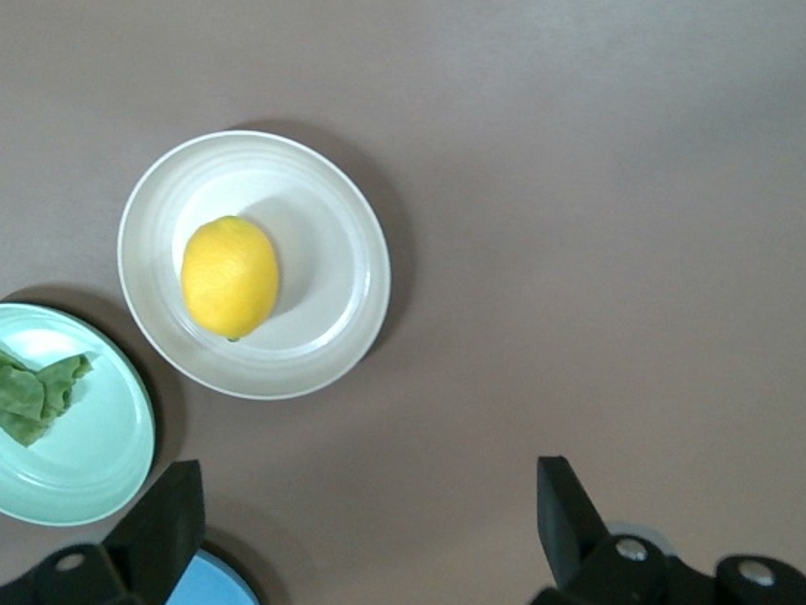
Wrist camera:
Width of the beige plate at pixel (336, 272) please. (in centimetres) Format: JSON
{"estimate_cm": 19.7}
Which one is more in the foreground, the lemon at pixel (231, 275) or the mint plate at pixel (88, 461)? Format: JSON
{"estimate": "lemon"}
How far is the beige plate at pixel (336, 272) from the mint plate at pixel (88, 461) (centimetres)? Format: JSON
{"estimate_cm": 27.8}
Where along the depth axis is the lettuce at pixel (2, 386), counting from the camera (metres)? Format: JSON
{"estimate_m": 0.446}
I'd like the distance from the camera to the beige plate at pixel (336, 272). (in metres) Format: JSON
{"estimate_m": 0.410}
